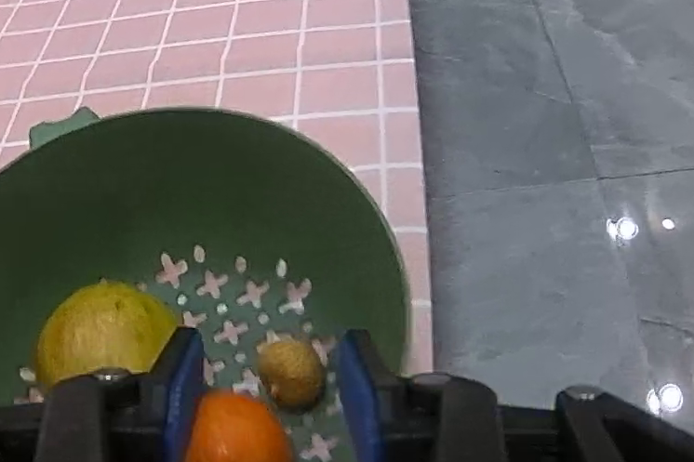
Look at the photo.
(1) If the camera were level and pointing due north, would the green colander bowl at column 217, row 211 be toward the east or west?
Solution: West
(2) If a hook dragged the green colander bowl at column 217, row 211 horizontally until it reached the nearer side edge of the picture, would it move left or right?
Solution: Left
